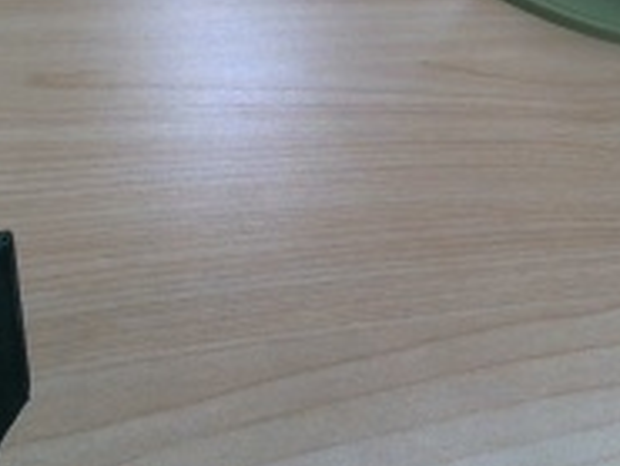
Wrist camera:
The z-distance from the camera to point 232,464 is 0.13 metres.
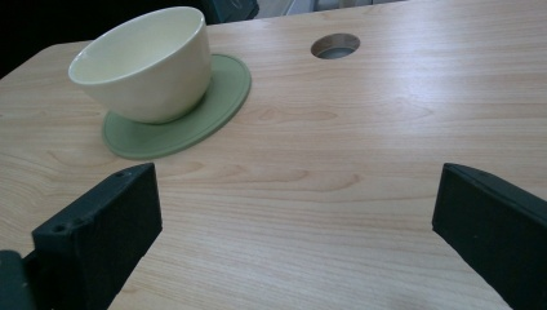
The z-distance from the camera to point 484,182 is 0.07 metres.
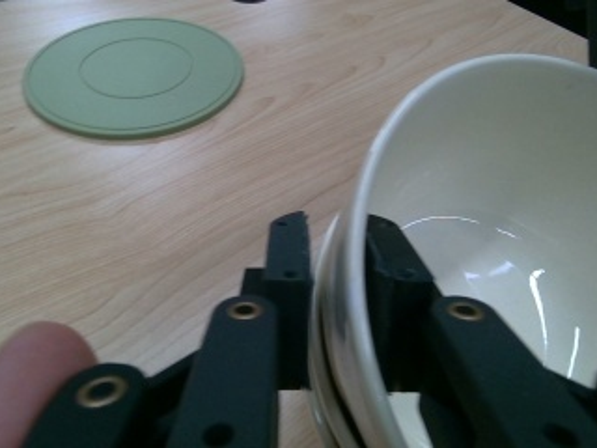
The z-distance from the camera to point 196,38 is 0.34 metres.
